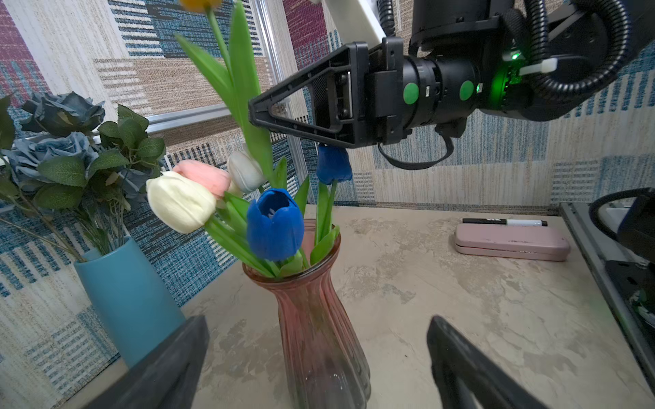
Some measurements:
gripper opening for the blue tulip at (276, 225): 3.0 centimeters.
